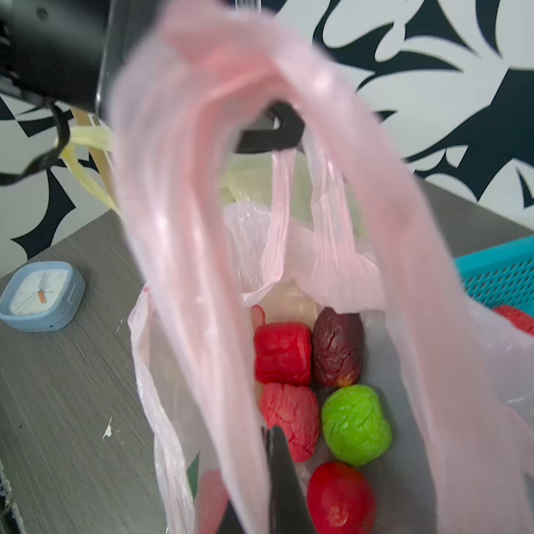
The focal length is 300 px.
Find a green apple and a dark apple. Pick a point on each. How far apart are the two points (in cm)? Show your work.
Green apple: at (356, 425), depth ≈ 24.8 cm
Dark apple: at (335, 346), depth ≈ 27.5 cm
Gap across the image ≈ 5.6 cm
Depth gap = 27.5 - 24.8 = 2.7 cm
Straight-line distance = sqrt(gap across the image^2 + depth gap^2) = sqrt(5.6^2 + 2.7^2) = 6.2 cm
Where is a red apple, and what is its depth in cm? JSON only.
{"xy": [341, 497], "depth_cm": 22.4}
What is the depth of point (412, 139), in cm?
55.1
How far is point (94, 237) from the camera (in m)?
0.525
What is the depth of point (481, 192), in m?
0.516
